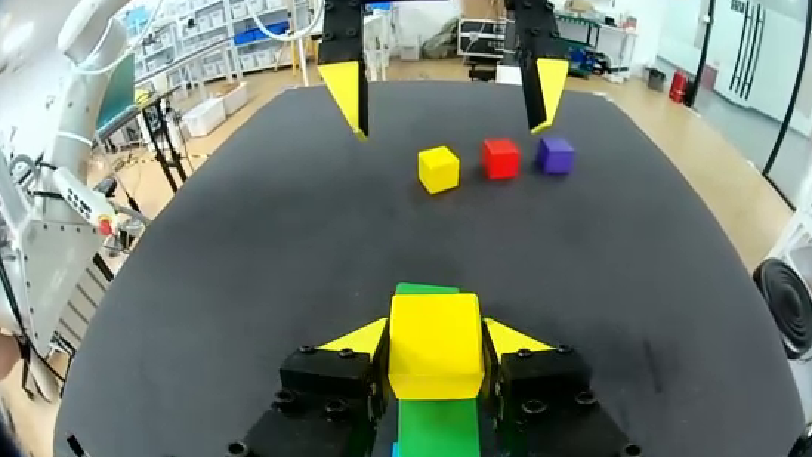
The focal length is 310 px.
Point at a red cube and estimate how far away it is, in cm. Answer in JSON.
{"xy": [499, 154], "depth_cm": 30.6}
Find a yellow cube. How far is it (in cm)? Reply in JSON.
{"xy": [440, 167], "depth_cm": 28.8}
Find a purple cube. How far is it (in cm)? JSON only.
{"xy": [553, 157], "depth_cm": 32.1}
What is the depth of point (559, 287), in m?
0.217
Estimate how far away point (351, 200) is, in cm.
29.0
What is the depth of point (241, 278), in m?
0.210
